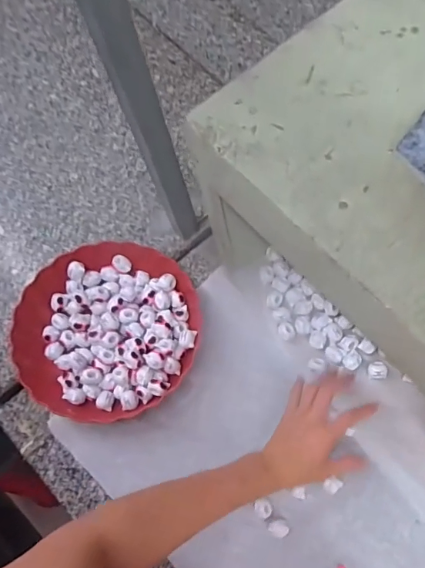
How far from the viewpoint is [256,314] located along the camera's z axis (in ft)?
2.02

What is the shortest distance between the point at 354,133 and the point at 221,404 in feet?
1.18

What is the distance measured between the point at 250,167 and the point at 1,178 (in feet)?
1.83

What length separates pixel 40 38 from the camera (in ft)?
3.10

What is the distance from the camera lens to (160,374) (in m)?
0.60

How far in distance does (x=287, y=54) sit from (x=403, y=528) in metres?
0.52

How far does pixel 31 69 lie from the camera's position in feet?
3.00

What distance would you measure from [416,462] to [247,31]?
2.557 feet

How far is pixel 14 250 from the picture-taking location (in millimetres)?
743

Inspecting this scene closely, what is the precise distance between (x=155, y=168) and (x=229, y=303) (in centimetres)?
19.5

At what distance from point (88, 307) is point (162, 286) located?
0.349 feet

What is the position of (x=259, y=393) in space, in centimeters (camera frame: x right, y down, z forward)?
(6.5, 15.0, 58.1)

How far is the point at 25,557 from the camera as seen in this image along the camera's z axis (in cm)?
29.9

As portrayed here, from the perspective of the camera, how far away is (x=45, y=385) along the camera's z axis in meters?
0.61

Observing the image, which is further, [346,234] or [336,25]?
[336,25]

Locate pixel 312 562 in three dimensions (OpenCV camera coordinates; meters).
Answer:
(0.120, 0.339, 0.478)

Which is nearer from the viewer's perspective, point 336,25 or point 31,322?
point 336,25

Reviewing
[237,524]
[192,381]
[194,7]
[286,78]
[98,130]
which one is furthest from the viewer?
[194,7]

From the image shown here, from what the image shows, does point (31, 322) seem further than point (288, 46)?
Yes

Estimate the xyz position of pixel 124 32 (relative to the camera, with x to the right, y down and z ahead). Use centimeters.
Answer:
(-6.9, -20.5, 44.7)

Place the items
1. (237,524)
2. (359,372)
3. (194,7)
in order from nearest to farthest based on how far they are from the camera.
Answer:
(237,524), (359,372), (194,7)

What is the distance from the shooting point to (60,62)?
910 millimetres

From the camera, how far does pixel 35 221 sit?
0.76 meters
